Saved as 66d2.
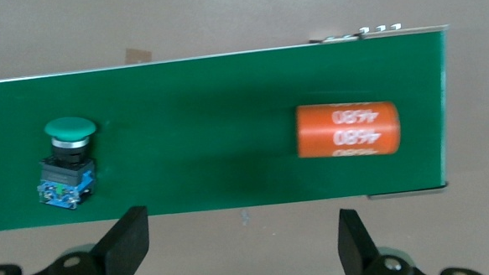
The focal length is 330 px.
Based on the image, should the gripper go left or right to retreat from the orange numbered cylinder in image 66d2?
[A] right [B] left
[B]
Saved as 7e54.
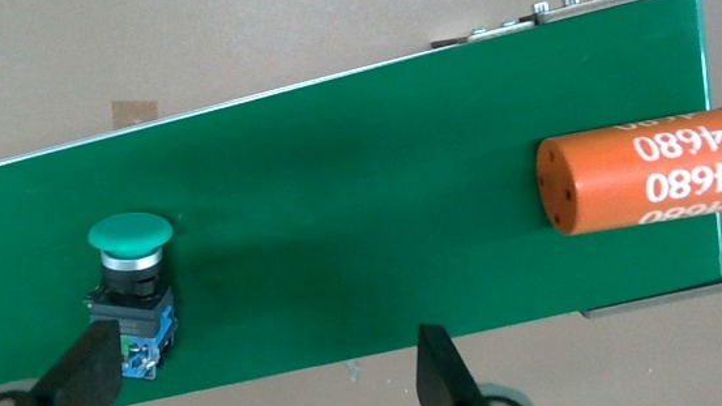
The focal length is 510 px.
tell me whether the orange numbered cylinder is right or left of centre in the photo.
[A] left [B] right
[B]
